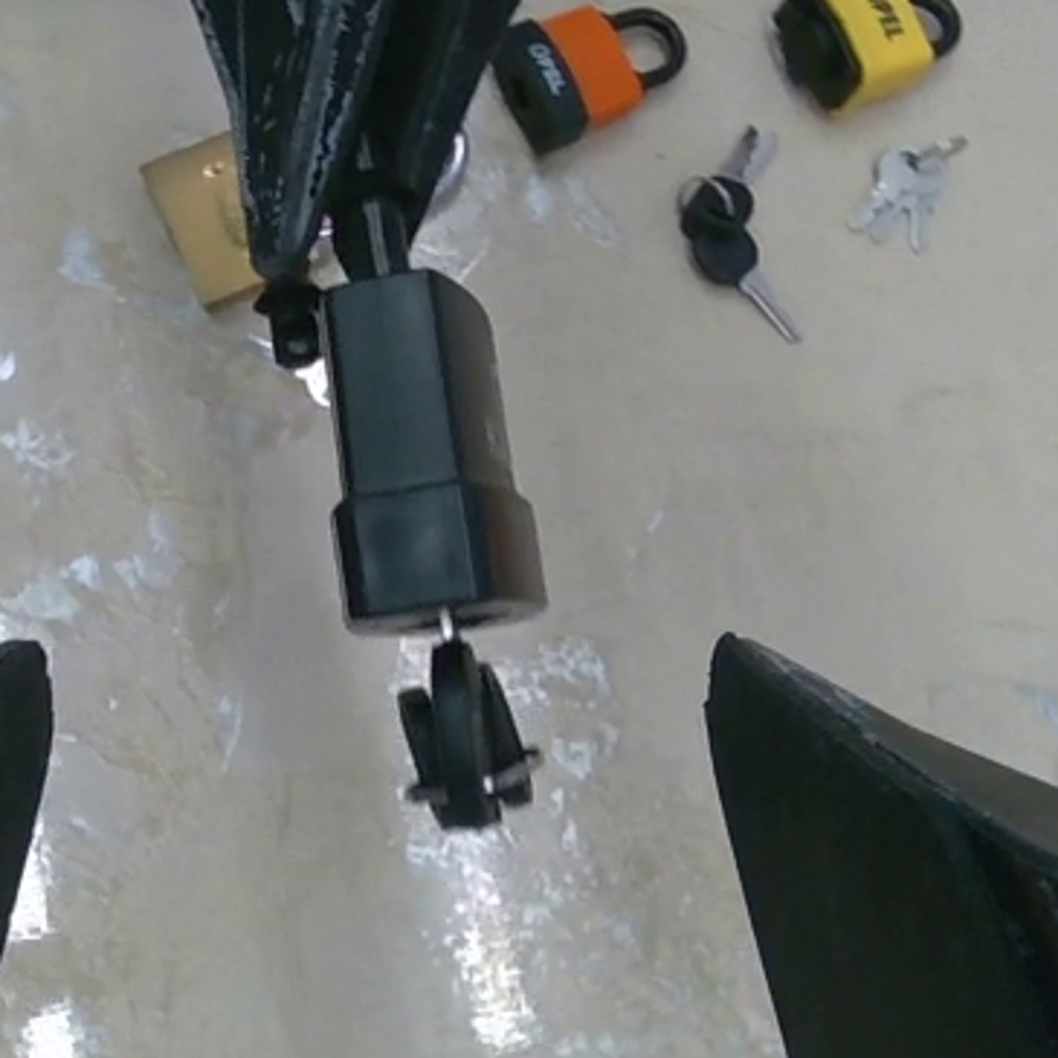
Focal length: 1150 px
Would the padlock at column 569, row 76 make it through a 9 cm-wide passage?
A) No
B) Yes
B
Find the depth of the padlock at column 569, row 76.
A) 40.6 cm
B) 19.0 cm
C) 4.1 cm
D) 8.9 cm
A
